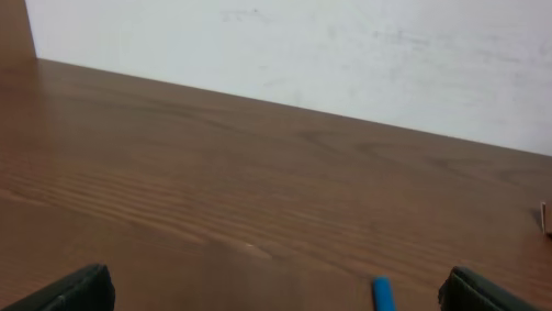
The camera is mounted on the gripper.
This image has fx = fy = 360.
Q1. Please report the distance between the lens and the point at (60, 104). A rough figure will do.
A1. Estimated at 0.53 meters.

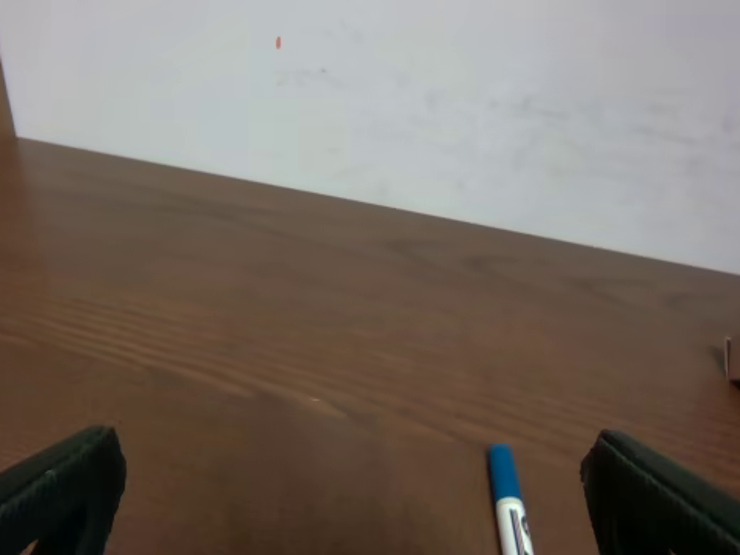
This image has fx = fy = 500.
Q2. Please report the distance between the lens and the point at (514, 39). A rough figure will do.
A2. Estimated at 0.52 meters.

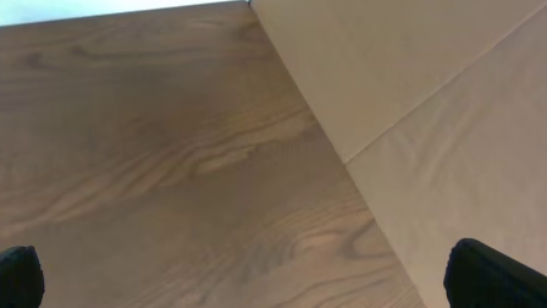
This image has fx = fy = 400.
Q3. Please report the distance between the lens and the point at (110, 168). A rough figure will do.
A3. Estimated at 0.58 meters.

